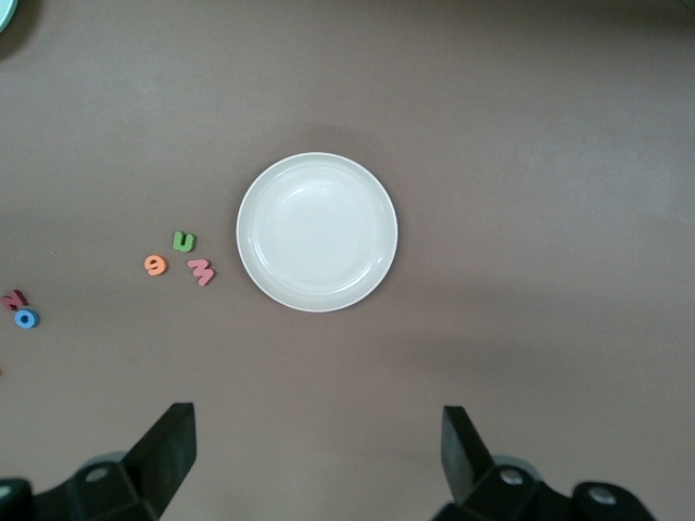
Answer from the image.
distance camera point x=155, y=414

Roughly 585 millimetres

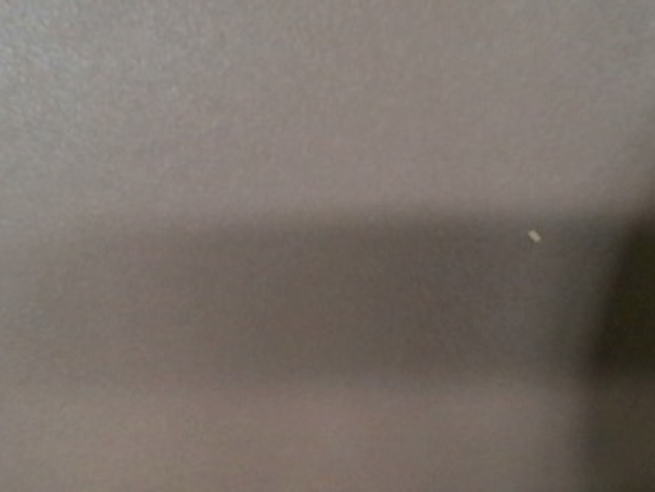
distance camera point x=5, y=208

Roughly 146 millimetres

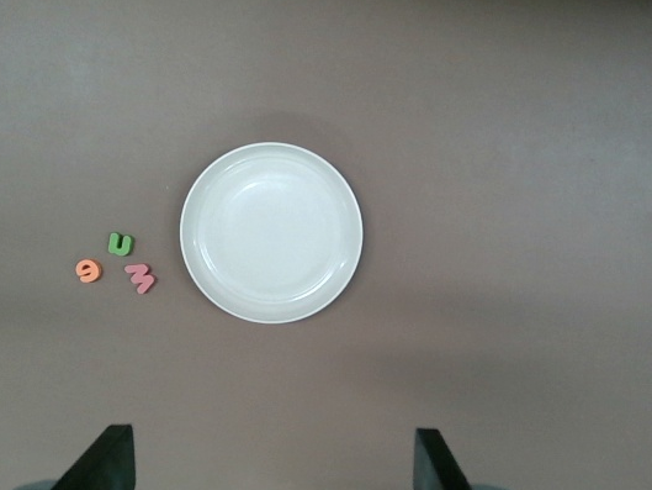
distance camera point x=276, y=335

Roughly 559 millimetres

